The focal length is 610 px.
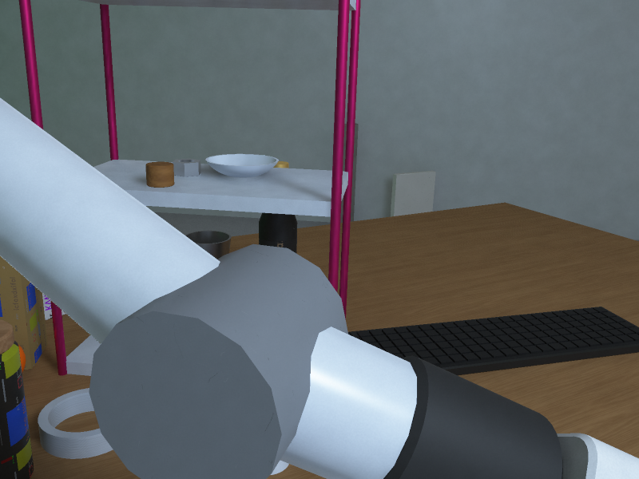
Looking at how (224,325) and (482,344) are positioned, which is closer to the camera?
(224,325)

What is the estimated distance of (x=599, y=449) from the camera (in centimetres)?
24.5

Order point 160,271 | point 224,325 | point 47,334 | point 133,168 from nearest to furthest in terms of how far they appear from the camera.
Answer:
1. point 224,325
2. point 160,271
3. point 133,168
4. point 47,334

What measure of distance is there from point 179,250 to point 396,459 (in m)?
0.119

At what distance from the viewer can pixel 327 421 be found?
228 millimetres

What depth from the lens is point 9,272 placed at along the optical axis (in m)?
0.728

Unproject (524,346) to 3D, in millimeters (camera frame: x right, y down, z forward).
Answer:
(280, 147, 834)

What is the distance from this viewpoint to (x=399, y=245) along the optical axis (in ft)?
4.330

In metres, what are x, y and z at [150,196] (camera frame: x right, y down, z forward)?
(-0.188, -0.048, 0.681)

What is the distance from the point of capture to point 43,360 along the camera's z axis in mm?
792

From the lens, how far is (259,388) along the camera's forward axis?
0.198 meters

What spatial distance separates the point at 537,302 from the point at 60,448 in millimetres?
762

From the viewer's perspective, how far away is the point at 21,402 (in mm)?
545

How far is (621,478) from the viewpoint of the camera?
0.796ft

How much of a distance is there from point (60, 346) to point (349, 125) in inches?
18.02

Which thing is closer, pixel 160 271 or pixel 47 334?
pixel 160 271

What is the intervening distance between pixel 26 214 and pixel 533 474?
0.231 m

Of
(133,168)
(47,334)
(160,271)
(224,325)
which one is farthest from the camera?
(47,334)

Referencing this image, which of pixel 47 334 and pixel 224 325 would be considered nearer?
pixel 224 325

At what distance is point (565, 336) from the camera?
86.9cm

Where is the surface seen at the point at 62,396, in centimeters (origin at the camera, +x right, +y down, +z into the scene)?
(-28.1, 17.2, 66.8)

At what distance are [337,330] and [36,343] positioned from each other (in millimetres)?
655
